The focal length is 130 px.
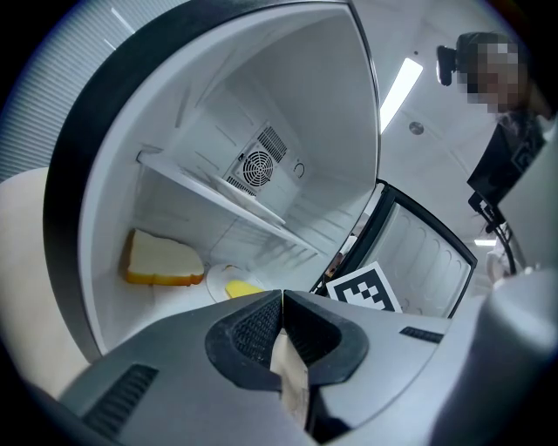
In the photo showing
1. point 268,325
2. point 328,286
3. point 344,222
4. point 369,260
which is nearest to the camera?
point 268,325

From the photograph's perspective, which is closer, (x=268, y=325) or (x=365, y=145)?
(x=268, y=325)

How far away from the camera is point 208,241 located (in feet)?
0.949

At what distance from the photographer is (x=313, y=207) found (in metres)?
0.378

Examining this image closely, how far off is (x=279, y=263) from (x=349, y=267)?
0.624ft

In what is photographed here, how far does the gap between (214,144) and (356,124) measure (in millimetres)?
256

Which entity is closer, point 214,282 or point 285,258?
point 214,282

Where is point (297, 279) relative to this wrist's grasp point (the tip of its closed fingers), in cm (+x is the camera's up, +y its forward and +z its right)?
(-9.5, 22.4, 3.8)

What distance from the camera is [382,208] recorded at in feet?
0.915

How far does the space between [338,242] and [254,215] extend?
0.255m

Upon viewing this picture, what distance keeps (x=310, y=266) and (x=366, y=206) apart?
213 millimetres

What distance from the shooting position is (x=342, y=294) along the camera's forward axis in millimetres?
125

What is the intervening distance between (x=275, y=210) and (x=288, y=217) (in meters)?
0.050

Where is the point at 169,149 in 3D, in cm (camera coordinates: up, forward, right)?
(12.0, 15.7, -17.8)

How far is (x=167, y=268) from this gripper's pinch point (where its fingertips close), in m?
0.188

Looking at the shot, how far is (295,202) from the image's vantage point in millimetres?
416

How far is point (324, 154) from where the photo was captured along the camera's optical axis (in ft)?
1.027

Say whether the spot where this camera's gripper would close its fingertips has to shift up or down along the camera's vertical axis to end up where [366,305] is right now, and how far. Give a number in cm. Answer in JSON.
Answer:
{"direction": "down", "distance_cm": 3.2}

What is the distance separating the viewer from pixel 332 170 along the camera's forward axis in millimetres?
348

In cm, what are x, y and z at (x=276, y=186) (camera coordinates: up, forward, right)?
(10.2, 35.6, -1.0)

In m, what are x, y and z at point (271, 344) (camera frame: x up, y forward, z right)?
(-0.098, 0.084, -0.007)

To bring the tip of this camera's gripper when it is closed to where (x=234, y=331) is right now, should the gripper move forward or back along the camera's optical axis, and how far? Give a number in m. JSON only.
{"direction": "back", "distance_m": 0.056}

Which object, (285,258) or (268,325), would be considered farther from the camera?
(285,258)

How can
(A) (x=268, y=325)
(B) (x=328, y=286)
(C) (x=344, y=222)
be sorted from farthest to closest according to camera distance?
(C) (x=344, y=222), (B) (x=328, y=286), (A) (x=268, y=325)

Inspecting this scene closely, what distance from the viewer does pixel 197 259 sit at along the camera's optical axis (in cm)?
23.1

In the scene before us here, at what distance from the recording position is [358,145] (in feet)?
0.714

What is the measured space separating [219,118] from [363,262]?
426 mm
